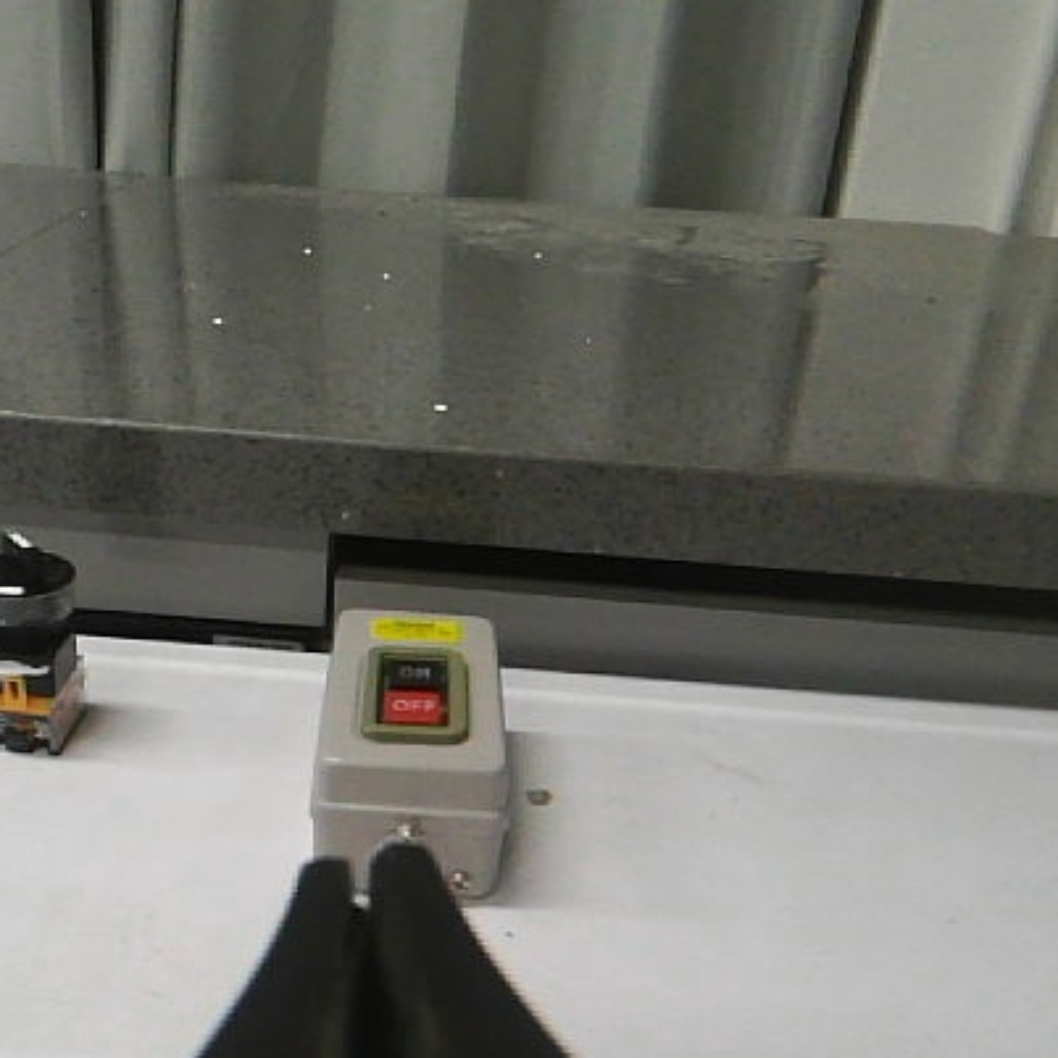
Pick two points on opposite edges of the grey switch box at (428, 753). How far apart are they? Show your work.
Actual span ≈ 5.6 cm
Endpoints: (318, 745), (507, 759)
Span in the image = sqrt((507 - 318)^2 + (759 - 745)^2) = 190 px
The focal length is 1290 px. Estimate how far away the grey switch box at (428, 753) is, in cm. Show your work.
Distance = focal length * actual span / span in the image = 1290 * 5.6 / 190 = 38.0 cm
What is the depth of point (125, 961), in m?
0.369
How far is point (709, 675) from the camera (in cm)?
53.2
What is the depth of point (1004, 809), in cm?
45.9
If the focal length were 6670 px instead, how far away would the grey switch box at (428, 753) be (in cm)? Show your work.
Distance = focal length * actual span / span in the image = 6670 * 5.6 / 190 = 196.6 cm
